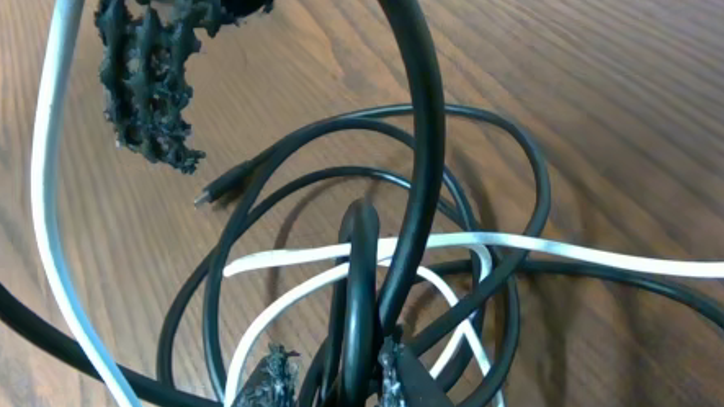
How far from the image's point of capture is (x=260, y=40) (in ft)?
1.03

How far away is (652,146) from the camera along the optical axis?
0.705 feet

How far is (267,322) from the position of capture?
8.09 inches

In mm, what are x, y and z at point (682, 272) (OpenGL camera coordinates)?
(106, -23, -184)

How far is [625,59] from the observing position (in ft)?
0.80

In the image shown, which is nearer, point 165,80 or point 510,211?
point 165,80

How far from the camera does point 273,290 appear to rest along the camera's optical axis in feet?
0.70

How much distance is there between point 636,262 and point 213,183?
176mm

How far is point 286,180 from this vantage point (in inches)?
9.67

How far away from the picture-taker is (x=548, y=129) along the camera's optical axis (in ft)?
0.75

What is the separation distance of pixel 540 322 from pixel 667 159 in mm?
84

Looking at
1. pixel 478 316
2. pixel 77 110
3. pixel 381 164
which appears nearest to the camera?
pixel 478 316

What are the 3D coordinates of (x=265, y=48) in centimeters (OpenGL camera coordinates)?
(-5.7, 9.1, -30.7)

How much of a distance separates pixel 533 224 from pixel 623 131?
0.06 m

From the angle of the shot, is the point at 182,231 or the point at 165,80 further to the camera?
the point at 182,231

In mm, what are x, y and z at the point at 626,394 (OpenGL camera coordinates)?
(80, -58, -167)

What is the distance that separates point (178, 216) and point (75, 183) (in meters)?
0.08

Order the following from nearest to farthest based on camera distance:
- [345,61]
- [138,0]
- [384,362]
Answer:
1. [138,0]
2. [384,362]
3. [345,61]

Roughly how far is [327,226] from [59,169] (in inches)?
6.76

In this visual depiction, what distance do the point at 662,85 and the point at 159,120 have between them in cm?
22.6

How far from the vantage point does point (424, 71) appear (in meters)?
0.09

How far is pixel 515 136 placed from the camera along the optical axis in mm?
230

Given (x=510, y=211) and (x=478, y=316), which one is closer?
(x=478, y=316)
